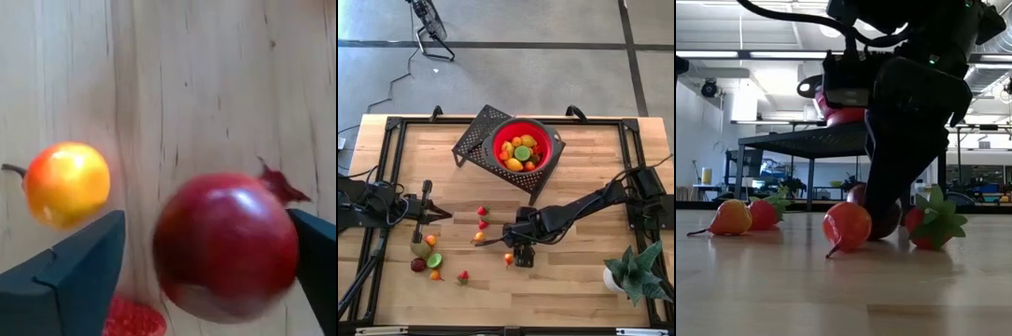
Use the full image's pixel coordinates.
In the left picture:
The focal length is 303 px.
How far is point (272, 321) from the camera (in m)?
0.119
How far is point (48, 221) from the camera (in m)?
0.107
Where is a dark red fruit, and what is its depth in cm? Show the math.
Location: (227, 245)
Endpoints: (156, 223), (298, 251)
Apparent size = sqrt((298 - 156)^2 + (251 - 223)^2) = 145 px
Actual size: about 4.4 cm
Distance = focal length * actual size / apparent size = 303 * 4.4 / 145 = 9.2 cm
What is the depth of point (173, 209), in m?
0.095
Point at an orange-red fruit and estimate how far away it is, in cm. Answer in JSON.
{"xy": [68, 183], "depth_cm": 10.3}
